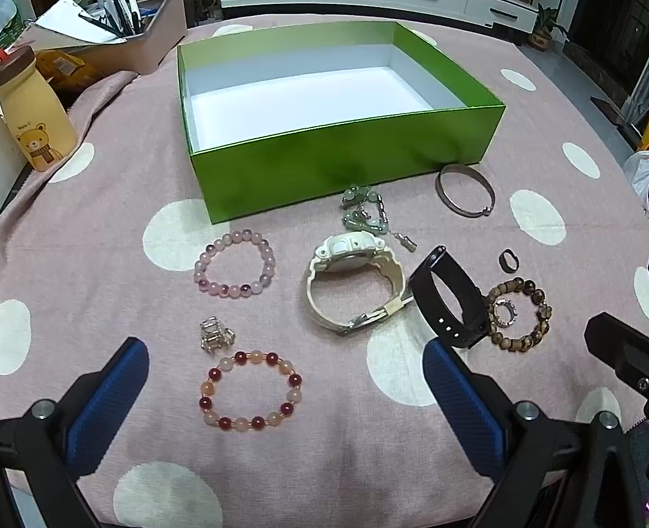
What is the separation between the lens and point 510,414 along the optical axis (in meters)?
0.072

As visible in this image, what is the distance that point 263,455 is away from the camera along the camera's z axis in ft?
0.568

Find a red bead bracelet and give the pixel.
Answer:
(250, 392)

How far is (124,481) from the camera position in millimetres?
150

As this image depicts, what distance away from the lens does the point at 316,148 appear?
0.221 metres

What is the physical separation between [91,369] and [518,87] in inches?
25.87

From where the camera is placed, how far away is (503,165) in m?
0.319

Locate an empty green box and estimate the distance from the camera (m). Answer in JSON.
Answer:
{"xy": [339, 160], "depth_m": 0.240}

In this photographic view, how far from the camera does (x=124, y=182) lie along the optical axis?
0.878 ft

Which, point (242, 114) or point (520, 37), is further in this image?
point (520, 37)

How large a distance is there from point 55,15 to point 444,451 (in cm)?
70.2

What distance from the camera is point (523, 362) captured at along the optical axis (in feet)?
0.698

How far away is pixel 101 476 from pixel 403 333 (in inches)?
8.85

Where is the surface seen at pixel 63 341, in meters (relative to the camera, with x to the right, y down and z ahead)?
(-0.190, 0.062, 0.188)

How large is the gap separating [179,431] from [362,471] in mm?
113

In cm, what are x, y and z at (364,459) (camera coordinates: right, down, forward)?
(2.7, 11.7, 17.7)

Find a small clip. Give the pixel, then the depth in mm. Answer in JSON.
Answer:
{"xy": [216, 333], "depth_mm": 199}

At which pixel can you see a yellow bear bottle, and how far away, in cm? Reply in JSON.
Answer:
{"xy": [34, 116], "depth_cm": 22.0}

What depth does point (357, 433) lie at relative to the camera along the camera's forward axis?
0.607ft

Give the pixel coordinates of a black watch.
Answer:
[448,304]

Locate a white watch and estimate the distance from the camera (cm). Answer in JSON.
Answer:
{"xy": [353, 280], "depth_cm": 23.7}

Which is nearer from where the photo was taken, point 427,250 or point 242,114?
point 427,250

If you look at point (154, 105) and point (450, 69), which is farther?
point (154, 105)
